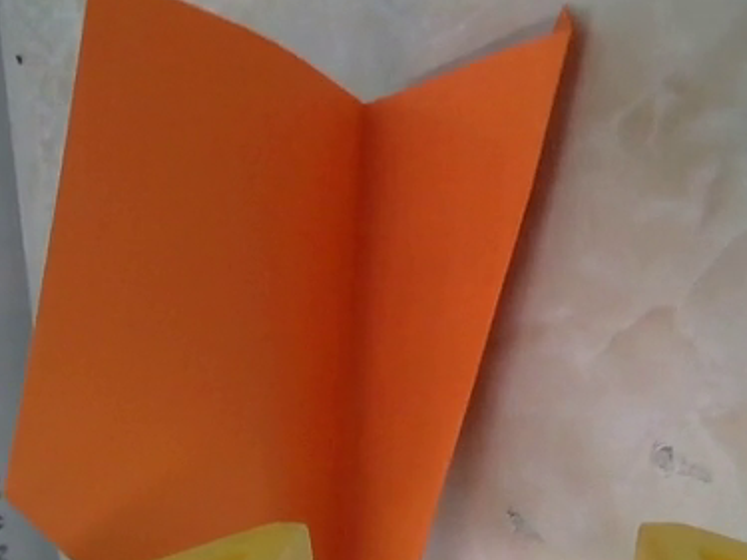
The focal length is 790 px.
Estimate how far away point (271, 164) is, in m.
0.18
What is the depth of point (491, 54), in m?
0.19
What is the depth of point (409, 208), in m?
0.20
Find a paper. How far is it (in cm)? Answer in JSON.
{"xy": [281, 254], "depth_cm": 18.2}
